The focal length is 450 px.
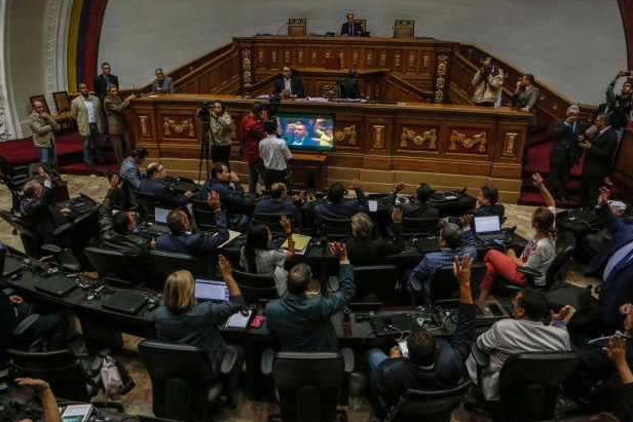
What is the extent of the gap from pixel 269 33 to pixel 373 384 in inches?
412

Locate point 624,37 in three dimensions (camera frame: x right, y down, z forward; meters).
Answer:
(5.60, -3.16, 8.24)

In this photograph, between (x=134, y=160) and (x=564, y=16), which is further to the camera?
(x=564, y=16)

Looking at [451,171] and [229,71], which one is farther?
[229,71]

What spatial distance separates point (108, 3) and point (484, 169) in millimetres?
8800

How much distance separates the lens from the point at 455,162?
22.8 ft

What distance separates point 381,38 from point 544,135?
4011mm

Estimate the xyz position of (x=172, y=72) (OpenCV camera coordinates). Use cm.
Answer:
(-346, -333, 1095)

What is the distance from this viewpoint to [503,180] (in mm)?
6787

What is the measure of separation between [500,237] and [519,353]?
2.15m

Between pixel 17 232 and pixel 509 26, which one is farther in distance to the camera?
pixel 509 26

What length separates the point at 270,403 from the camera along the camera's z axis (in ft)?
10.9

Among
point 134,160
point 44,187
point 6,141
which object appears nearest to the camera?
point 44,187

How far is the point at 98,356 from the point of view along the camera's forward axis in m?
2.90

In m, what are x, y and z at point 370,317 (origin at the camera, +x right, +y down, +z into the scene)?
(0.38, 0.75, 3.17)

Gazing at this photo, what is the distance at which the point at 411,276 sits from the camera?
3734 mm

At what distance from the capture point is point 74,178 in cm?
802

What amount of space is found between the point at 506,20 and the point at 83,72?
31.2ft

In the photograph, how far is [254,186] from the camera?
6851 millimetres

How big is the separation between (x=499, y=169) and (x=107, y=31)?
8.94 metres

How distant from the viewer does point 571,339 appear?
3.48 meters

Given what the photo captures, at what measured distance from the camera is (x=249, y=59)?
10441 millimetres

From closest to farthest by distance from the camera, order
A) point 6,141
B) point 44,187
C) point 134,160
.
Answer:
1. point 44,187
2. point 134,160
3. point 6,141
